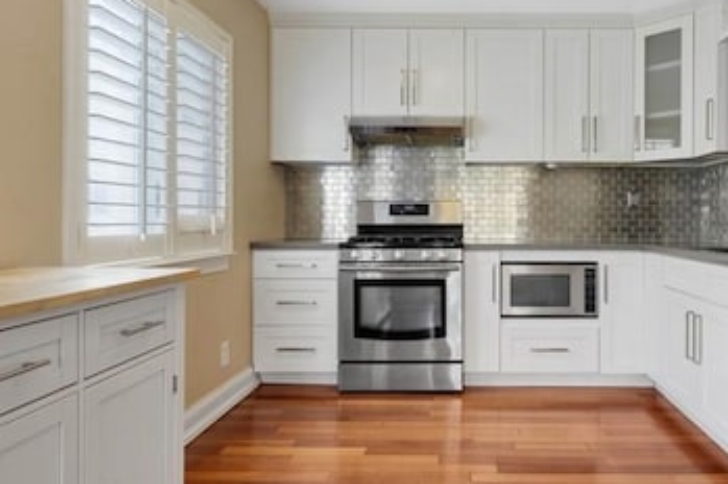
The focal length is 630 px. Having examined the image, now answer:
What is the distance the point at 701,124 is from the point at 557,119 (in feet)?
3.00

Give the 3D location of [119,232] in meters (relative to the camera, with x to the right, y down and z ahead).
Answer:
(-0.87, -0.04, 2.50)

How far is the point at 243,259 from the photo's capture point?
3853 millimetres

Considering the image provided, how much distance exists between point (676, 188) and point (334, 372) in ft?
8.62

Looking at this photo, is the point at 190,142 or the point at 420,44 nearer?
the point at 190,142

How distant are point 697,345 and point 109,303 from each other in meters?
2.55

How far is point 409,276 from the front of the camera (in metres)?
3.84

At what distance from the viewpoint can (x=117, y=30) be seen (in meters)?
2.45

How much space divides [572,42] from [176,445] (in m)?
3.32

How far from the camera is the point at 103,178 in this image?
2.39 metres

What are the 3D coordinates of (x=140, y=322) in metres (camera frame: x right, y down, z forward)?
(-0.54, 0.20, 1.68)

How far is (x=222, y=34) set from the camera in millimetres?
3420

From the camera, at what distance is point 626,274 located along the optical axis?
3647 mm

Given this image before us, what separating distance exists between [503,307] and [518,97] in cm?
137

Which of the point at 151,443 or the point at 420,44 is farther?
the point at 420,44

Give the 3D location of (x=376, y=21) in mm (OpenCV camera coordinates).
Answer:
(103, -1415, 4049)

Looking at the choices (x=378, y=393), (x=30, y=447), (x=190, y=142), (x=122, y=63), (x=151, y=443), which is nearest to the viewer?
(x=30, y=447)

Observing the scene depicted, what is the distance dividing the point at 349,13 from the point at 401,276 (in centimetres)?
171

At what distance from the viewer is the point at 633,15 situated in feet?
12.5

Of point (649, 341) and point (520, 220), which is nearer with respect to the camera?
point (649, 341)

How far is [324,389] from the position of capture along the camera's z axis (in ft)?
13.1

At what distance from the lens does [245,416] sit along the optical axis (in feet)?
11.5

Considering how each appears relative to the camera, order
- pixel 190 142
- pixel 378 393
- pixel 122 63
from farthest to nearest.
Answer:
pixel 378 393 > pixel 190 142 > pixel 122 63
